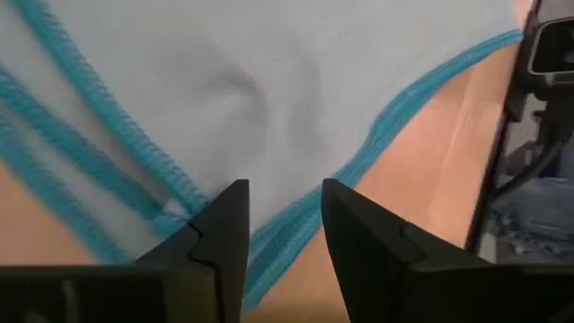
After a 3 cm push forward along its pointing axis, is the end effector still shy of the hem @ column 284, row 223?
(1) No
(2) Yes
(1)
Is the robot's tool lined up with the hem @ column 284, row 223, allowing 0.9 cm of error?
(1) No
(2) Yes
(1)
